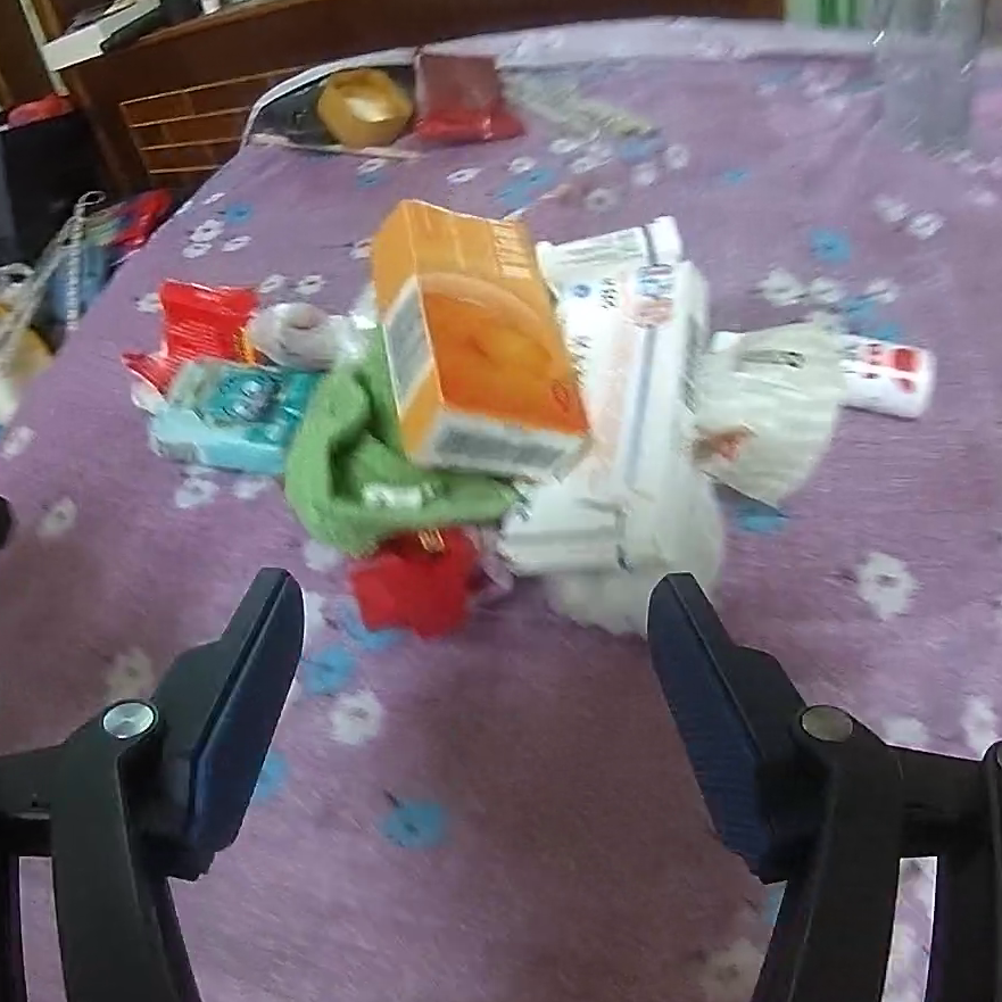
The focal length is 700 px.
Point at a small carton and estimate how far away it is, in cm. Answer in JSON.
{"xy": [482, 377], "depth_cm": 18.9}
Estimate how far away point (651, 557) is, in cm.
17.4
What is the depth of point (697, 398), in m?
0.210
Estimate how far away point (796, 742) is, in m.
0.070
